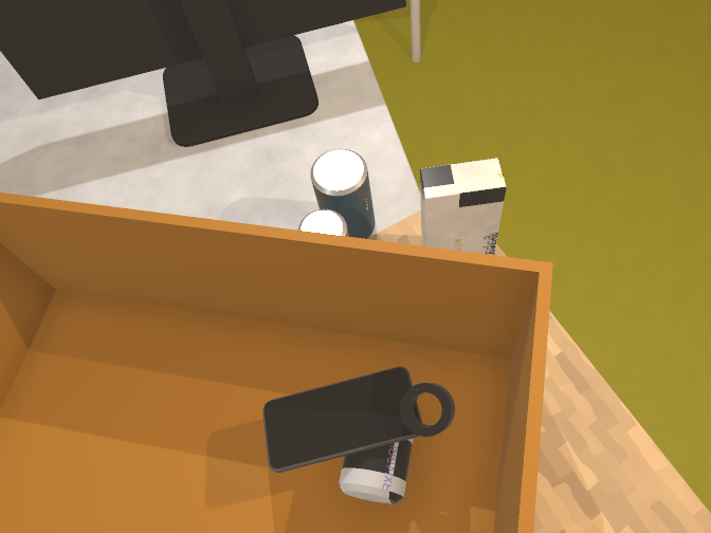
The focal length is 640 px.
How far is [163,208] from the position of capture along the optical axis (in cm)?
88.0

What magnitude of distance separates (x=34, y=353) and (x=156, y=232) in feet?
0.988

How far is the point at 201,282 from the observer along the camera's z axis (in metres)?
0.709

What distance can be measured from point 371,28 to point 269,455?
1757 millimetres

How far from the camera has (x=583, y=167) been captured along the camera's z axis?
1.750 m

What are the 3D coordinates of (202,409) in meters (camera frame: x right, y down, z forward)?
(-0.175, 0.165, 0.735)

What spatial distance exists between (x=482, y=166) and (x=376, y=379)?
0.806 feet

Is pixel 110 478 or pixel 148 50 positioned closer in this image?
pixel 110 478

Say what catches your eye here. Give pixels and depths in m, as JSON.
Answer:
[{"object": "box", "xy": [462, 205], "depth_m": 0.661}, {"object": "phone", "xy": [336, 420], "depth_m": 0.638}, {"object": "can", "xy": [345, 189], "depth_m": 0.713}]

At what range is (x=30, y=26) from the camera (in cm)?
79.5

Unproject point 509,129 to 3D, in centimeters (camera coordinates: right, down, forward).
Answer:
(44.9, -39.9, 183.7)

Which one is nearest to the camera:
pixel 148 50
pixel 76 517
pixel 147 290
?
pixel 76 517

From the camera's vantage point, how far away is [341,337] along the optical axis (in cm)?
75.8

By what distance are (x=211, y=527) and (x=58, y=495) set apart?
17.8 cm

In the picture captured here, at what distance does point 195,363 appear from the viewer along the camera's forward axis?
76.3 cm

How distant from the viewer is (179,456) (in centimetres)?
71.3

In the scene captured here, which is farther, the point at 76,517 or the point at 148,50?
the point at 148,50

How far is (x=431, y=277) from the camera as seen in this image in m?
0.583
